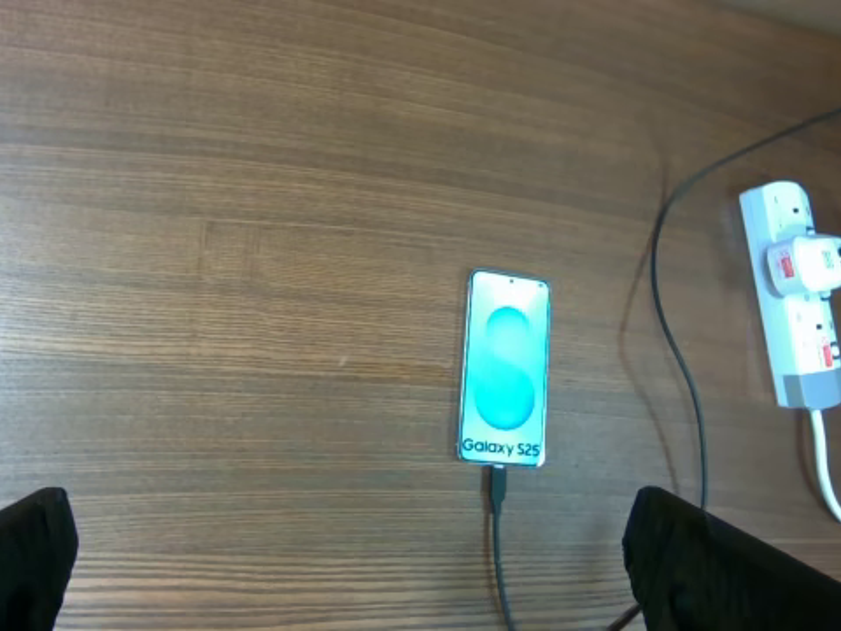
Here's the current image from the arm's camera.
Fingertips to the phone, what's the distance?
Answer:
0.357 meters
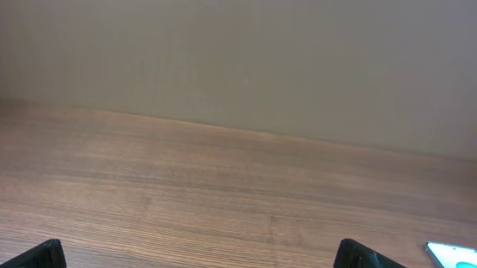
Fingertips to the phone, what's the distance?
Answer:
0.406 meters
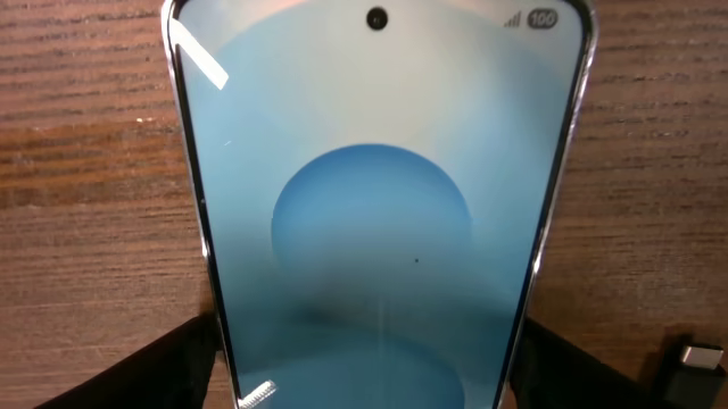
Fingertips to the phone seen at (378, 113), what's the distance?
Answer:
0.058 meters
